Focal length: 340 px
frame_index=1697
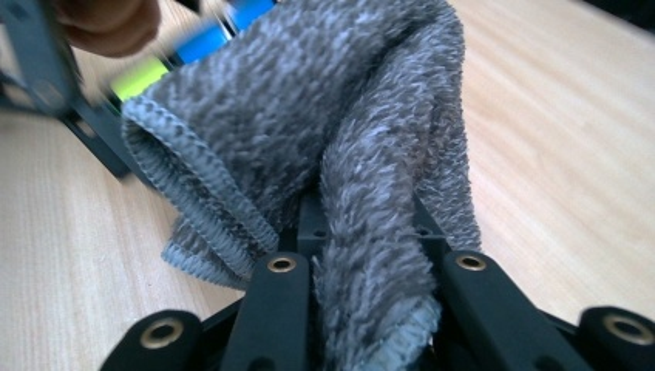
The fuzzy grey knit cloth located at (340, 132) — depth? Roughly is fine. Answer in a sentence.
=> From the viewpoint of this photo, the fuzzy grey knit cloth located at (340, 132) is 90 mm away.
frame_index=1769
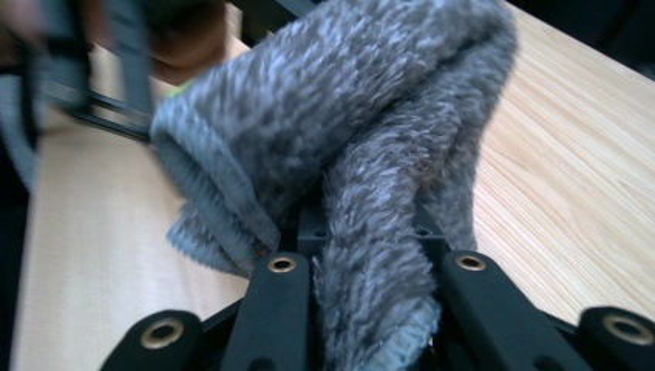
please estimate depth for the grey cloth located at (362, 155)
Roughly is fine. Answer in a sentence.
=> The grey cloth located at (362, 155) has a depth from the camera of 83 mm.
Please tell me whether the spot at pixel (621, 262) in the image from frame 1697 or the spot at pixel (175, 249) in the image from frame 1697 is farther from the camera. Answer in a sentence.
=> Seen from the camera, of the spot at pixel (621, 262) in the image from frame 1697 and the spot at pixel (175, 249) in the image from frame 1697 the further one is the spot at pixel (621, 262) in the image from frame 1697.
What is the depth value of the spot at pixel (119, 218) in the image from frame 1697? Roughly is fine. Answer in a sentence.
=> The image puts the spot at pixel (119, 218) in the image from frame 1697 at a depth of 198 mm.
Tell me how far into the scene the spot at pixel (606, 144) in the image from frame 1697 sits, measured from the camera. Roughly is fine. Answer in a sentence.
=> The spot at pixel (606, 144) in the image from frame 1697 sits 254 mm from the camera.
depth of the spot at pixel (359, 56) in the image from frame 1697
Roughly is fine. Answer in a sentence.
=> Judging by eye, the spot at pixel (359, 56) in the image from frame 1697 is 88 mm from the camera.
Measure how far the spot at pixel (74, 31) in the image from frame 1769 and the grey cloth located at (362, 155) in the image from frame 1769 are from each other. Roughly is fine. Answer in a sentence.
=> The distance separating the spot at pixel (74, 31) in the image from frame 1769 and the grey cloth located at (362, 155) in the image from frame 1769 is roughly 99 mm.
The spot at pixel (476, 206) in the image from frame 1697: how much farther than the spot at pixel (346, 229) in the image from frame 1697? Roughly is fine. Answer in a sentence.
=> Relative to the camera, the spot at pixel (476, 206) in the image from frame 1697 is deeper than the spot at pixel (346, 229) in the image from frame 1697 by 139 mm.
